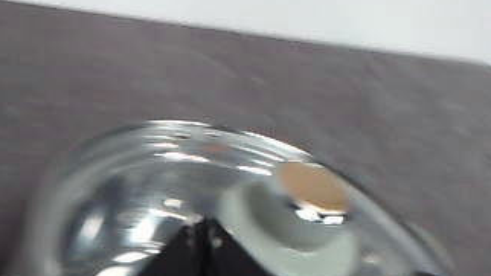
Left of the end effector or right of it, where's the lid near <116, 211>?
left

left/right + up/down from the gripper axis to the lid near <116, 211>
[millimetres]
left 49 mm, then down 123 mm

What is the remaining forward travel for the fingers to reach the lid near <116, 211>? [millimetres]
231 mm

